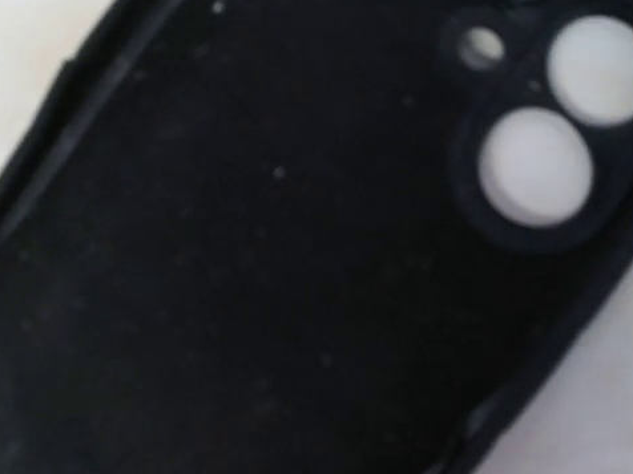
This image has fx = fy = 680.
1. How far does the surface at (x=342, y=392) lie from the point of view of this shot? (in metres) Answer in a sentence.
The depth of the surface at (x=342, y=392) is 0.094 m.
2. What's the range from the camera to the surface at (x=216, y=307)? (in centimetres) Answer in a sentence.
The distance from the camera to the surface at (x=216, y=307) is 9.7 cm.
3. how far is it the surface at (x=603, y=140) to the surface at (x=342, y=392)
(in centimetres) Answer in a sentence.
distance from the surface at (x=603, y=140) to the surface at (x=342, y=392) is roughly 5.2 cm
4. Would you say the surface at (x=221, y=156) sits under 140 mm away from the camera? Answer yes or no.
Yes
